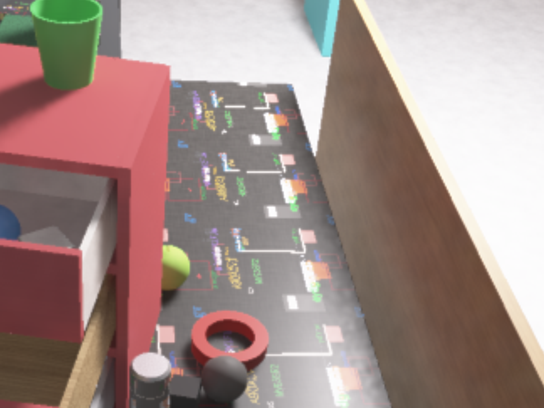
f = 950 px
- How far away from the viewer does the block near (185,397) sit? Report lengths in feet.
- roughly 4.2 feet
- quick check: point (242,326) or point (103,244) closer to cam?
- point (103,244)
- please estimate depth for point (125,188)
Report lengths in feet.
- roughly 3.4 feet
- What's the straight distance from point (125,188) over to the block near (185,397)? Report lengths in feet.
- roughly 1.2 feet
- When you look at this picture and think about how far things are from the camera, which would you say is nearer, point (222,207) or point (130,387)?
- point (130,387)
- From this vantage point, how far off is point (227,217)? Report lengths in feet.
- roughly 5.6 feet
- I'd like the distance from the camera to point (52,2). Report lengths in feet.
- roughly 3.9 feet
